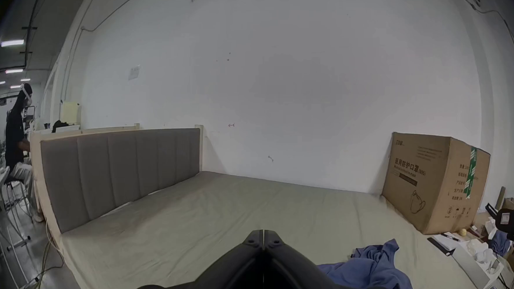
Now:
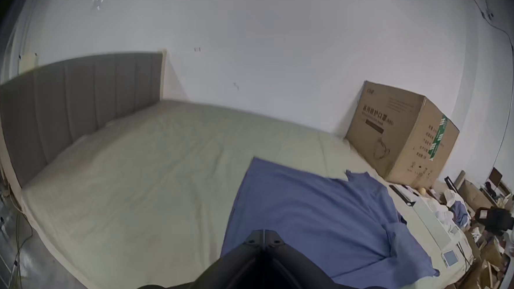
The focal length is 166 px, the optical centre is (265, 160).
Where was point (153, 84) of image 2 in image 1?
[192, 157]
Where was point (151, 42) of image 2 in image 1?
[188, 116]
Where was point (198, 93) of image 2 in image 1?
[235, 165]
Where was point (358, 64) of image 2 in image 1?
[382, 117]
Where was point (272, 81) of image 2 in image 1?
[304, 150]
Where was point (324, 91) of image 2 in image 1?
[355, 152]
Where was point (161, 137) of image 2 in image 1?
[202, 214]
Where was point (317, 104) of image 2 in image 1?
[350, 166]
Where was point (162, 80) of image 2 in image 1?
[201, 152]
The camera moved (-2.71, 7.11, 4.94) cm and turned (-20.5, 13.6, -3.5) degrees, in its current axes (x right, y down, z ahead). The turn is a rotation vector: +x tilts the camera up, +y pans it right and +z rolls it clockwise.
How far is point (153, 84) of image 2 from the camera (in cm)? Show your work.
Same point in image 1: (192, 157)
Lens distortion: too large to triangulate
Estimated depth ≈ 90.3 cm
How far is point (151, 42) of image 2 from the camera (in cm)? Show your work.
Same point in image 1: (188, 116)
Lens distortion: too large to triangulate
Estimated depth ≈ 87.2 cm
